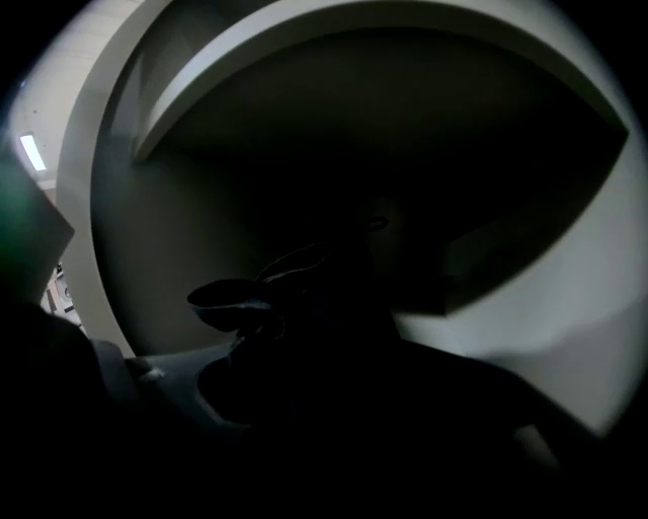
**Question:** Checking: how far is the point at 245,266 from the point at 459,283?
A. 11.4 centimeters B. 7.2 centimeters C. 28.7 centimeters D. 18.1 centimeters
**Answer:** C

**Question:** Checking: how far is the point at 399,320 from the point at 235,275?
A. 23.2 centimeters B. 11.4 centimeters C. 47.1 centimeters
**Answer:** A

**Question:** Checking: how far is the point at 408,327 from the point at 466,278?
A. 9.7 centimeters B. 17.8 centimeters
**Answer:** A

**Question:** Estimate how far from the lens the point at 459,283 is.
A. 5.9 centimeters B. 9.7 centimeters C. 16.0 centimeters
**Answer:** C

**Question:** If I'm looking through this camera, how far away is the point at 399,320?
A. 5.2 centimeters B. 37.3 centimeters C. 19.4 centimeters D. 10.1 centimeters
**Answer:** C

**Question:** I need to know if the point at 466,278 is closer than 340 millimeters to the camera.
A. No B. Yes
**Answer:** B

